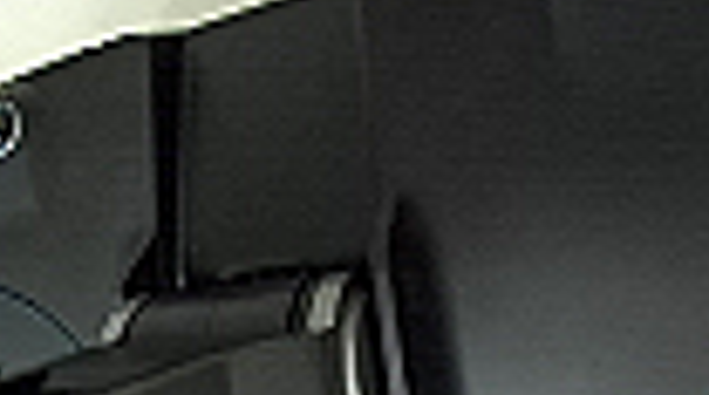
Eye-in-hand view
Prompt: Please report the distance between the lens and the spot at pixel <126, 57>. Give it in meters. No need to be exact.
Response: about 0.53 meters

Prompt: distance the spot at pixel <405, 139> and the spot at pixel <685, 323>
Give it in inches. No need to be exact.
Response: about 8 inches

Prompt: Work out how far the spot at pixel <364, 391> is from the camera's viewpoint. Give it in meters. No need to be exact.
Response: about 0.35 meters

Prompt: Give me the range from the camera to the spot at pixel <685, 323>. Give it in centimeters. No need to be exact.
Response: about 37 centimeters

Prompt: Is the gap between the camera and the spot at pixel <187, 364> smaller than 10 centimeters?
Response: nope

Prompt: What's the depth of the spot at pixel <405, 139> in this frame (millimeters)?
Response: about 426 millimeters

